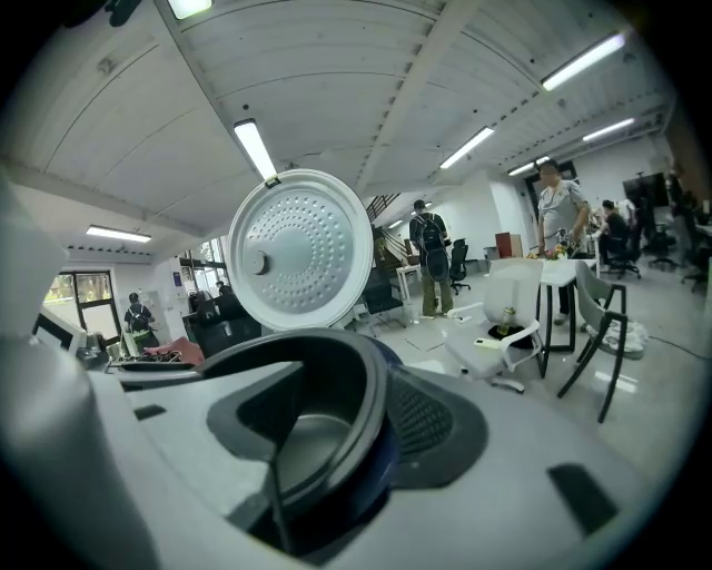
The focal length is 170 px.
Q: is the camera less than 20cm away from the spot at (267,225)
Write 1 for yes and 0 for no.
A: 0
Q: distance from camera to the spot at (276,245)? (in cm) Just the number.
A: 26.7
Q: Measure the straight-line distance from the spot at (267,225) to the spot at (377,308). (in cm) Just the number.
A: 214.0
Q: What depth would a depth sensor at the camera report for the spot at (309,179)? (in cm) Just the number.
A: 23.2
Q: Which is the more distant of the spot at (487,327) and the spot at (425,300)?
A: spot at (425,300)
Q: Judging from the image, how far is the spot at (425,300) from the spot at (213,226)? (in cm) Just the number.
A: 447.3
